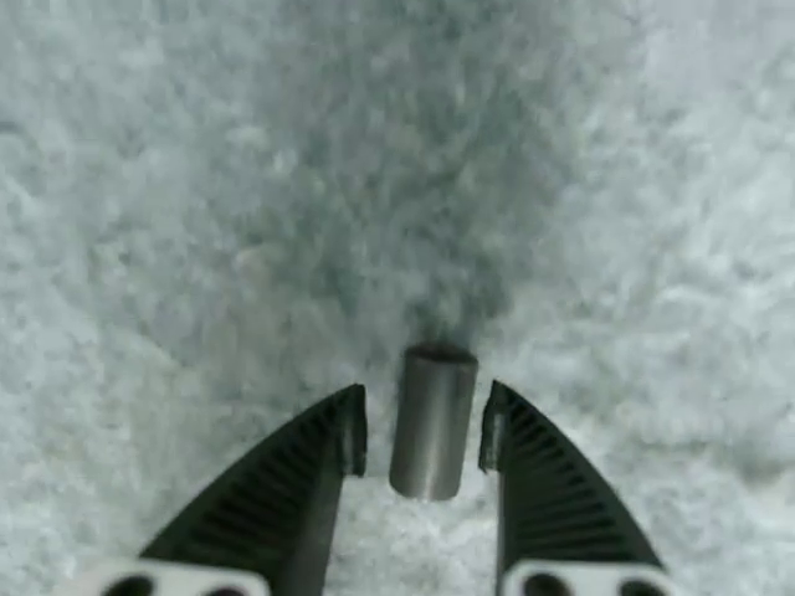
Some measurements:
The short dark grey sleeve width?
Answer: 1.7 cm
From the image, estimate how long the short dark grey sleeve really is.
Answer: 3.6 cm
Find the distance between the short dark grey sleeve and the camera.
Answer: 12.9 cm
